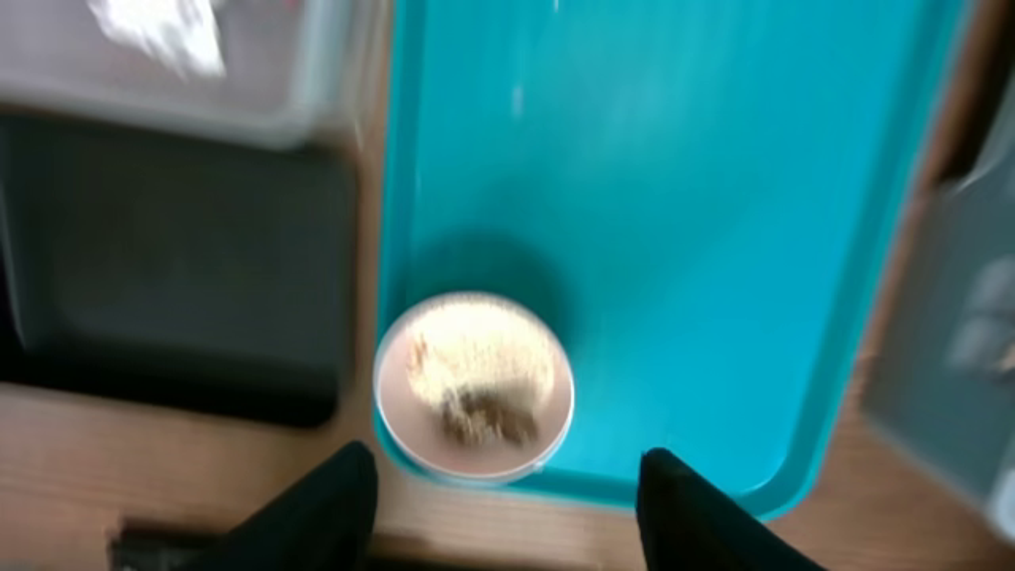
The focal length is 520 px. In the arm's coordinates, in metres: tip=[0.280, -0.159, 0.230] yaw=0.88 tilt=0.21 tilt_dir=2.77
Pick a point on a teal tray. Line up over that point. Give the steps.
Teal tray: at (654, 151)
Where the gripper would land: (532, 245)
Gap right in the image ≈ 0.069 m
Gap up in the image ≈ 0.058 m
Image right, in the arm's axes = (cos(yaw), sin(yaw)) = (cos(0.88), sin(0.88)) = (0.637, 0.771)
Image up, in the arm's axes = (-sin(yaw), cos(yaw)) = (-0.771, 0.637)
Move = gap right × image right + gap up × image up = 0.069 × (0.637, 0.771) + 0.058 × (-0.771, 0.637) = (-0.001, 0.090) m
Goal = tip + move = (0.280, -0.159) + (-0.001, 0.090) = (0.279, -0.069) m
Distance to move = √((-0.001)² + 0.090²) = 0.090 m
Lined up before moving (within 0.02 m)? 0.090 ≥ 0.02, so no
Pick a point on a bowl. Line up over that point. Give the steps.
Bowl: at (495, 462)
Where the gripper would land: (532, 245)
Gap right in the image ≈ -0.019 m
Gap up in the image ≈ -0.129 m
Image right, in the arm's axes = (cos(yaw), sin(yaw)) = (cos(0.88), sin(0.88)) = (0.637, 0.771)
Image up, in the arm's axes = (-sin(yaw), cos(yaw)) = (-0.771, 0.637)
Move = gap right × image right + gap up × image up = -0.019 × (0.637, 0.771) + (-0.129) × (-0.771, 0.637) = (0.087, -0.097) m
Goal = tip + move = (0.280, -0.159) + (0.087, -0.097) = (0.367, -0.256) m
Distance to move = √(0.087² + (-0.097)²) = 0.130 m
Lined up before moving (within 0.02 m)? 0.130 ≥ 0.02, so no
